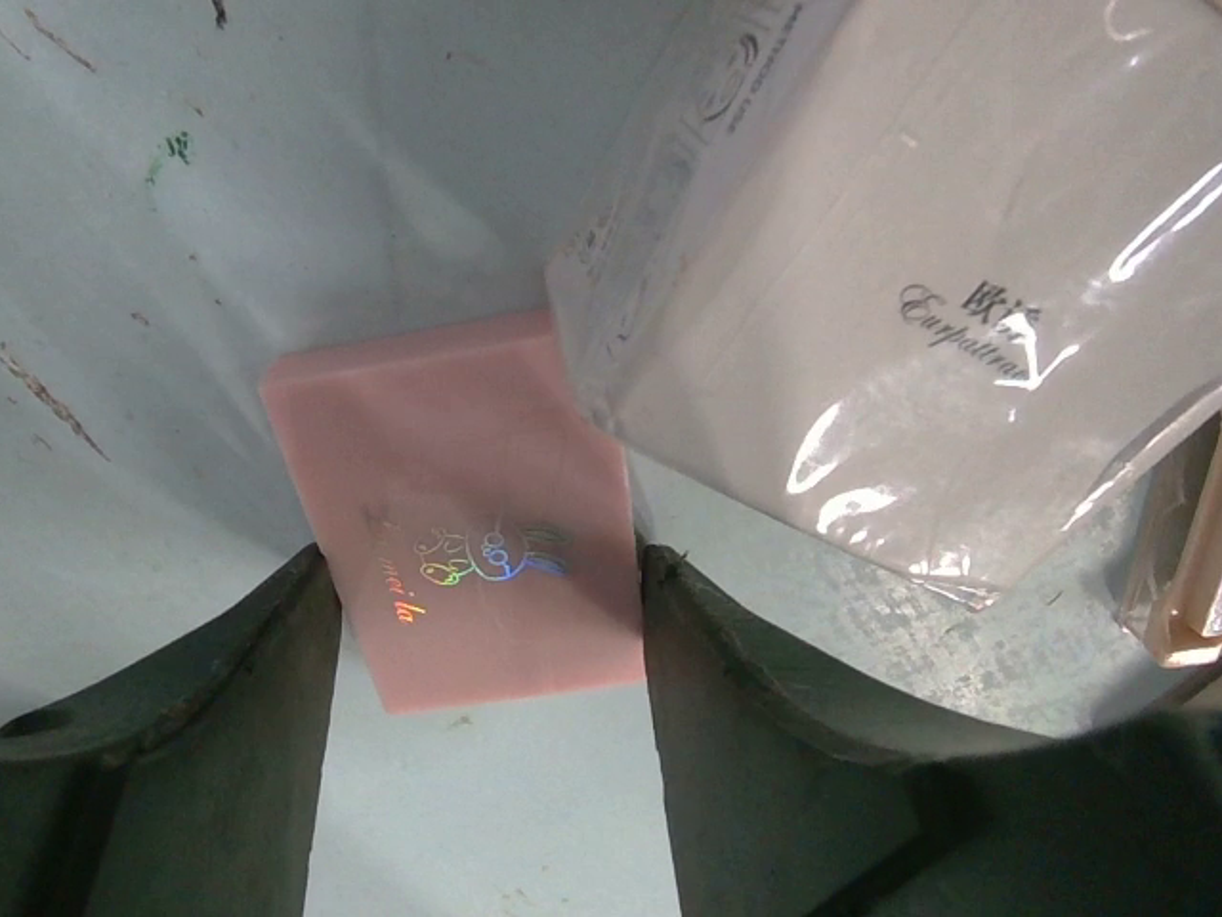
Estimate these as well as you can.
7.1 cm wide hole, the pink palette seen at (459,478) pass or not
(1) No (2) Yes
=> 2
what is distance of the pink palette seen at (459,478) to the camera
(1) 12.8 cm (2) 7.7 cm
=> 1
